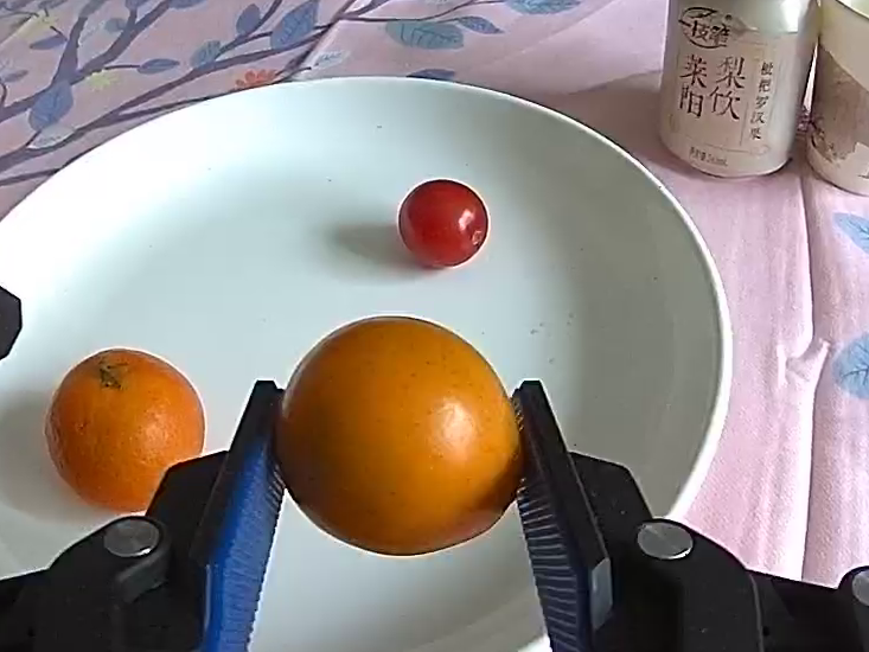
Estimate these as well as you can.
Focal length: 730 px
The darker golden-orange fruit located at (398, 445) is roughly 35 mm across.
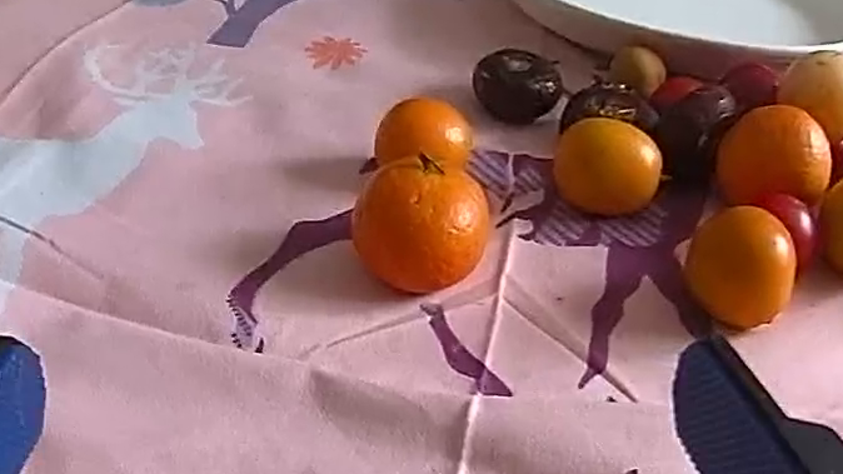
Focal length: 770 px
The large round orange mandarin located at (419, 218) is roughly 44 mm across.
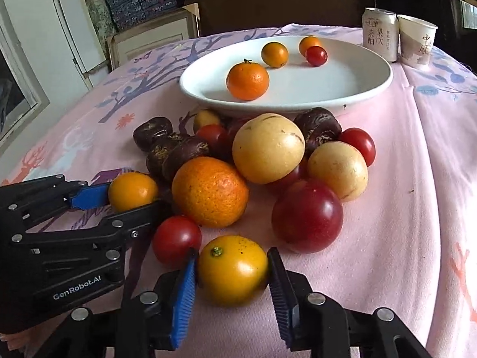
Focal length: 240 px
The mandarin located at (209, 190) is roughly 45 mm across.
